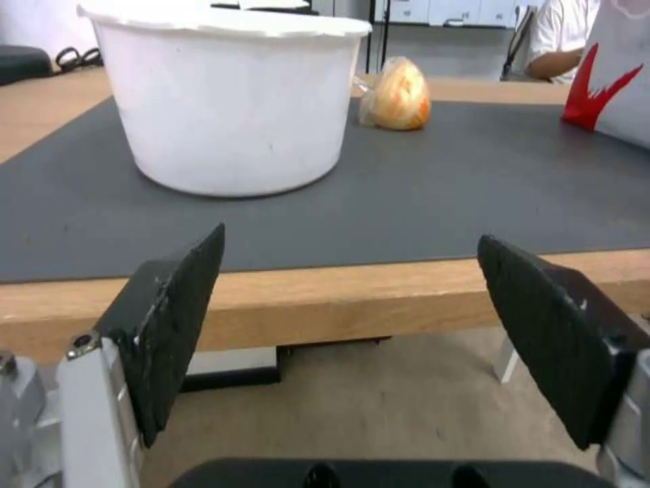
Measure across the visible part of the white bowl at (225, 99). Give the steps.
True size ≈ 18.2 cm
Edge pixels: (110, 84), (346, 115)
Apparent size = √((346 − 110)² + (115 − 84)²) = 238 px
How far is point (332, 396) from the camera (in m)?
1.13
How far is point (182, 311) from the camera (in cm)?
9.7
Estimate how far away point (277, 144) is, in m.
0.25
